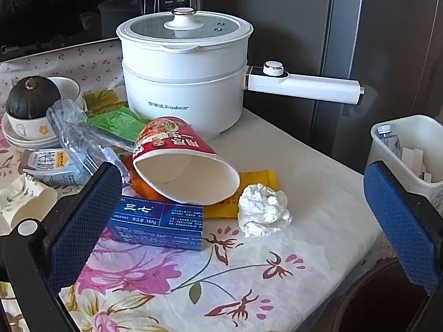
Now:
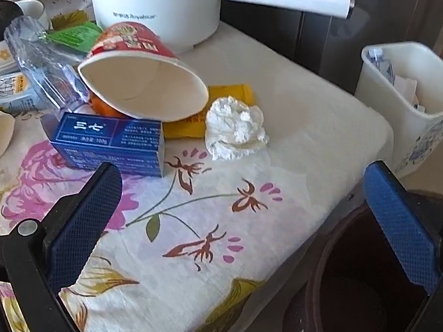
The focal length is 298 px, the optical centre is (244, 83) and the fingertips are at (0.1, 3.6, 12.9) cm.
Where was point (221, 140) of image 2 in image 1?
[253, 221]
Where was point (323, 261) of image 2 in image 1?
[340, 316]
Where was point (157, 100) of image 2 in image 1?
[195, 186]
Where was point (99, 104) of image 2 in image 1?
[140, 186]
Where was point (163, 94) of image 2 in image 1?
[200, 180]
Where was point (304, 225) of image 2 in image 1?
[324, 288]
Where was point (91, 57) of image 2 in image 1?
[143, 152]
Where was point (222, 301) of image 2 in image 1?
out of view
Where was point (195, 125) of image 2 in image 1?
[228, 206]
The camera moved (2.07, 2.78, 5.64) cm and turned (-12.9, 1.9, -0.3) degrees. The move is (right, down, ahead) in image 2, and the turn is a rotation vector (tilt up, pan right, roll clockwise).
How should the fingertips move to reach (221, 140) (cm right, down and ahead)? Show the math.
Same point in image 1: (253, 221)
Lens distortion: too large to triangulate
Depth by eye ≈ 29.1 cm
Right of the camera = (x − centre x) × depth / focal length = (221 − 244) × 29.1 / 298 = -2.2 cm
Down from the camera = (y − centre y) × depth / focal length = (140 − 83) × 29.1 / 298 = 5.6 cm
From the fingertips = (right, down, depth) − fingertips = (-2.2, 5.6, 29.1) − (0.1, 3.6, 12.9) = (-2.3, 2.0, 16.2) cm
Would the fingertips close on that exact spot? no
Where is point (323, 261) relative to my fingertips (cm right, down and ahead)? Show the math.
Same point in image 1: (340, 316)
Lens distortion: too large to triangulate
Depth by eye ≈ 23.8 cm
Right of the camera ≈ 7.5 cm
Down from the camera ≈ 16.9 cm
From the fingertips = (right, down, depth) − fingertips = (7.5, 16.9, 23.8) − (0.1, 3.6, 12.9) = (7.4, 13.3, 10.9) cm
Would the fingertips close on that exact spot? no
